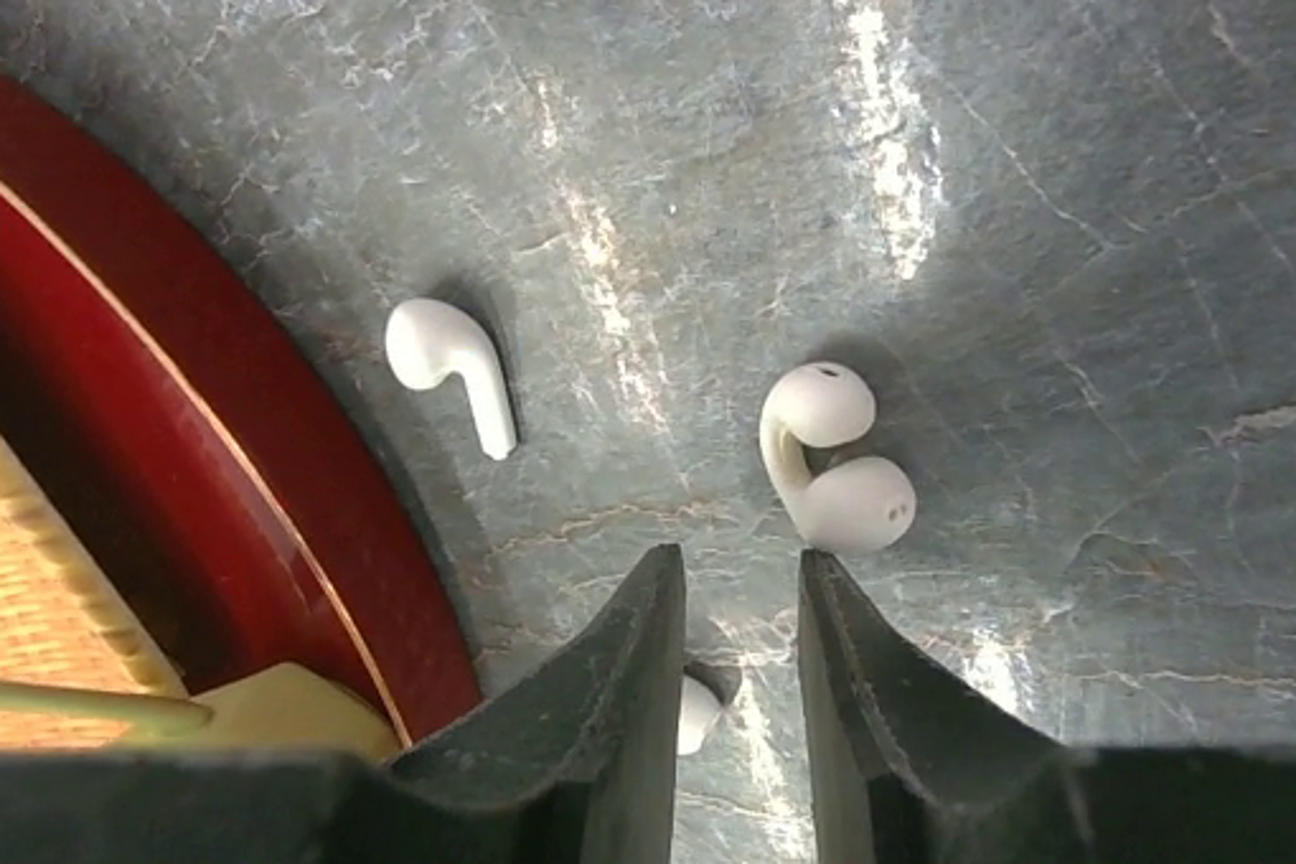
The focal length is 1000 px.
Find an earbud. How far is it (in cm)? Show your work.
Location: (857, 506)
Edges: (794, 373), (870, 550)
Apparent size = sqrt((870 - 794)^2 + (550 - 373)^2) = 193 px
Physical size: about 2.9 cm
Depth = focal length * physical size / apparent size = 1000 * 2.9 / 193 = 15.0 cm
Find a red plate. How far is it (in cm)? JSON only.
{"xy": [141, 382], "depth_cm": 22.5}
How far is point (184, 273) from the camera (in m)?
0.182
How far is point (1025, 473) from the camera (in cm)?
13.6
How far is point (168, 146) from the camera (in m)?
0.185
